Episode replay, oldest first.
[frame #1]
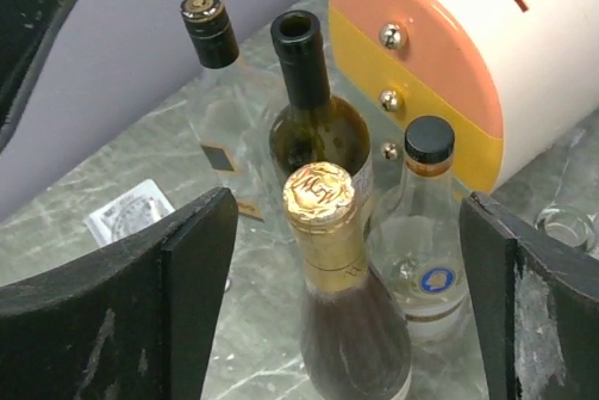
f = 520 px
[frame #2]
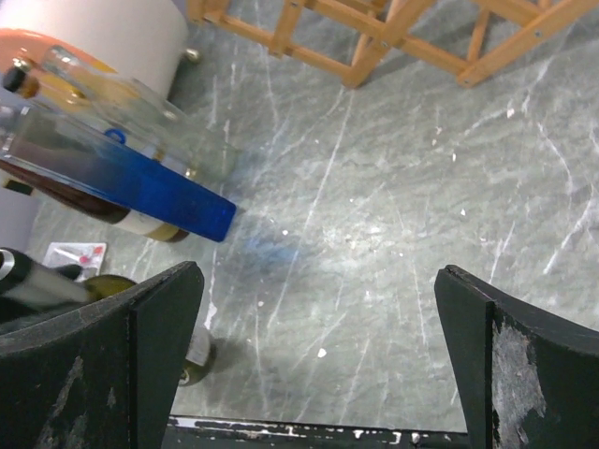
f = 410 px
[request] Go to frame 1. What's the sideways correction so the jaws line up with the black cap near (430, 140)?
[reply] 4.0 centimeters to the right.
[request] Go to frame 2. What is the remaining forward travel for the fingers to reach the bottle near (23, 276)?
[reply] ~5.3 centimeters.
